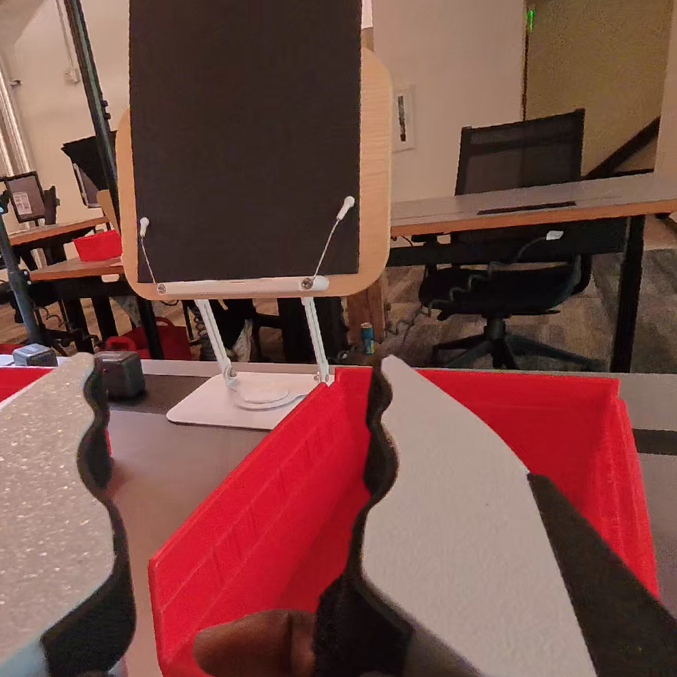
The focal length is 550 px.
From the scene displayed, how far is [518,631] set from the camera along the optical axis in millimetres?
69

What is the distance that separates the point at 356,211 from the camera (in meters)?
0.574

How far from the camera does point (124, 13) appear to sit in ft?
16.197

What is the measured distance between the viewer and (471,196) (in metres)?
2.353

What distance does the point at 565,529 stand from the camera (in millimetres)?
86

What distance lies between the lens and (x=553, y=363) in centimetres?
254.5

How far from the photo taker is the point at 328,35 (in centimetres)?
57.5

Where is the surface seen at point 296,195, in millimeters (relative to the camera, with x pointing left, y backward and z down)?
(53, -591, -145)

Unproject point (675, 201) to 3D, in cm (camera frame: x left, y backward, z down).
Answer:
(-81.9, -163.1, -33.0)

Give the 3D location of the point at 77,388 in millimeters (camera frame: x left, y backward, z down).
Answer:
(54, -102, 10)

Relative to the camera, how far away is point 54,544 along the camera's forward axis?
68 millimetres

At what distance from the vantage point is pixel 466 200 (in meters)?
2.219
